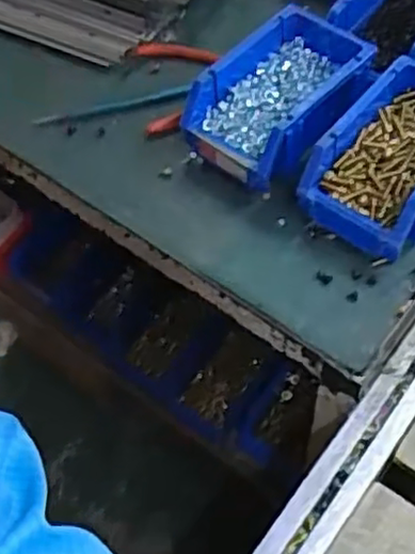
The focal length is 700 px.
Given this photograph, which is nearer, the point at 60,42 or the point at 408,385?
the point at 408,385

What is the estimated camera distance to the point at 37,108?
698 millimetres

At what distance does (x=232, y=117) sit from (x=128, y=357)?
501 millimetres

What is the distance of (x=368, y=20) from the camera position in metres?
0.707

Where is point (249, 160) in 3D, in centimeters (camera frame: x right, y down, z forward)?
(3.7, -10.1, 61.2)

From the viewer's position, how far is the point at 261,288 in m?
0.571

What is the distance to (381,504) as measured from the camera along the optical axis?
49.0cm

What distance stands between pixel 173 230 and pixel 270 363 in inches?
15.34

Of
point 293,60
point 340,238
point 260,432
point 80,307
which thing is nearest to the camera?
point 340,238

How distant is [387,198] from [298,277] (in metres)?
0.099

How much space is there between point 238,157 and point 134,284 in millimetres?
455

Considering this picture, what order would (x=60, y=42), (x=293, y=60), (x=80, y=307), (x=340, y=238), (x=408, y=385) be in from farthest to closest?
(x=80, y=307) > (x=60, y=42) > (x=293, y=60) > (x=340, y=238) > (x=408, y=385)

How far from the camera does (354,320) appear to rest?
549 millimetres

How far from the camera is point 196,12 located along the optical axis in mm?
796

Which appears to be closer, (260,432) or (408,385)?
(408,385)

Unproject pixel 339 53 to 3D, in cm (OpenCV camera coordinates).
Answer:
(12.4, -20.7, 64.7)

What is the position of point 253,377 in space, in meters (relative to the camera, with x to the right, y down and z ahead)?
(0.063, 0.136, 0.946)

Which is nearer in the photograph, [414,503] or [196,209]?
[414,503]

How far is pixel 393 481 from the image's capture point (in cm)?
49.9

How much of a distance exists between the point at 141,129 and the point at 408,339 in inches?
12.59

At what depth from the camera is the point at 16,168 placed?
68.4 centimetres

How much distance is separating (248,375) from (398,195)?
442 mm

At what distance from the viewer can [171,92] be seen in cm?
70.5
